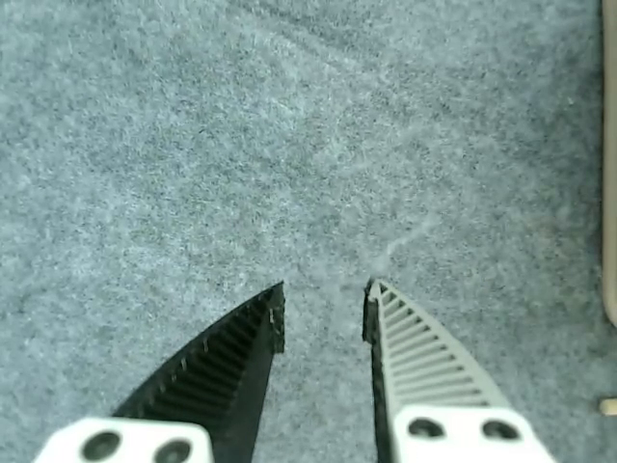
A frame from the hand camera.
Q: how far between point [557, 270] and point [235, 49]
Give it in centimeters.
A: approximately 14.2 cm
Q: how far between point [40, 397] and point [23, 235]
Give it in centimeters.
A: approximately 6.1 cm
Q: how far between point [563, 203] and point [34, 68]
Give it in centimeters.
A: approximately 19.8 cm
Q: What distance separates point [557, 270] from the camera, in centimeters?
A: approximately 16.0 cm
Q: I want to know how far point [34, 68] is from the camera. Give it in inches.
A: approximately 6.2 in
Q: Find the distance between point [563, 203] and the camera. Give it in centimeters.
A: approximately 15.9 cm
